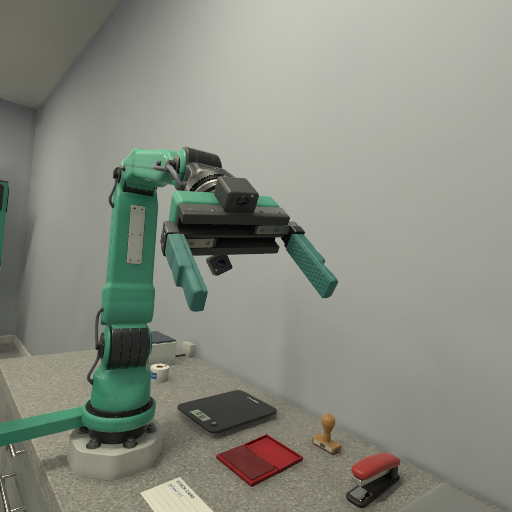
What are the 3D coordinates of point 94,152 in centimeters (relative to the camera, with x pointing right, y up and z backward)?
(-119.5, 76.6, -256.1)

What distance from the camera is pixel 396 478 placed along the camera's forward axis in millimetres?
679

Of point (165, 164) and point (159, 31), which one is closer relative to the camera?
point (165, 164)

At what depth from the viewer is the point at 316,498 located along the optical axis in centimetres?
61.2

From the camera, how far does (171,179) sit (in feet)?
1.515

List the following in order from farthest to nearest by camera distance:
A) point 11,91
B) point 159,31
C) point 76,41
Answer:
1. point 11,91
2. point 76,41
3. point 159,31

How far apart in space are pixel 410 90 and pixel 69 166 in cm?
304.2

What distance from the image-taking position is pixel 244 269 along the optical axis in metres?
1.211

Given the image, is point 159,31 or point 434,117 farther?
point 159,31

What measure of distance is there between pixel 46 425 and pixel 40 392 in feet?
1.296

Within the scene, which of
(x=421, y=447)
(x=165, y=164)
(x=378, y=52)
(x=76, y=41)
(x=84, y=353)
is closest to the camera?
(x=165, y=164)

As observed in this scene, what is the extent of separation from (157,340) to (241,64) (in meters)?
1.072

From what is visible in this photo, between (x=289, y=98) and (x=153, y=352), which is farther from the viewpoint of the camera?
(x=153, y=352)

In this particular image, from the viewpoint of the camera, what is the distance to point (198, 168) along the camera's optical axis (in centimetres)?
38.3

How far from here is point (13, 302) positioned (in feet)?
14.406

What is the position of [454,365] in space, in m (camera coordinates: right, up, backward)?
(0.405, -0.223, -0.706)

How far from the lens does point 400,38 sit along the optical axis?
2.768ft

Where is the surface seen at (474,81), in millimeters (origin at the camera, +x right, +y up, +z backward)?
(452, 361, -716)

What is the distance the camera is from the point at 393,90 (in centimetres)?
84.7

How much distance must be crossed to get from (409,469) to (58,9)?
3348 mm

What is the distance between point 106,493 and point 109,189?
2.014 metres

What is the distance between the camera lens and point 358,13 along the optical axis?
939mm

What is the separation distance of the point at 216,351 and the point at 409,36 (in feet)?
3.687
